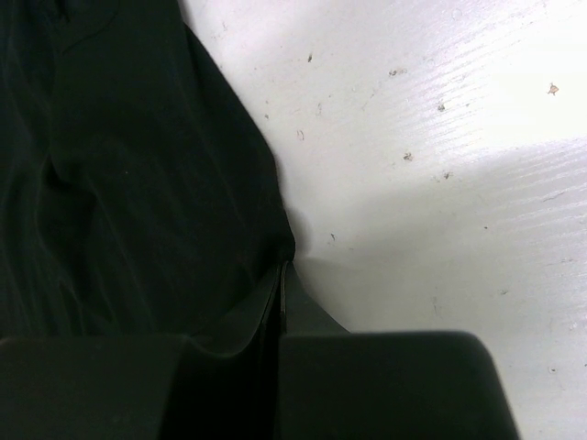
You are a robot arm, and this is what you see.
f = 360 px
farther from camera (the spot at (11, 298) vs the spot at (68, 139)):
spot at (11, 298)
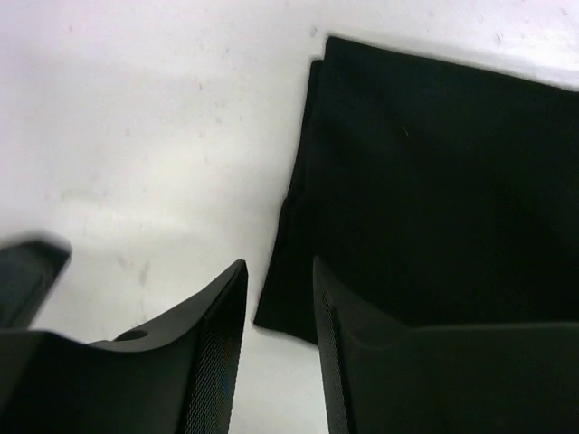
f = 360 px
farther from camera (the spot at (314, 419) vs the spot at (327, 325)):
spot at (314, 419)
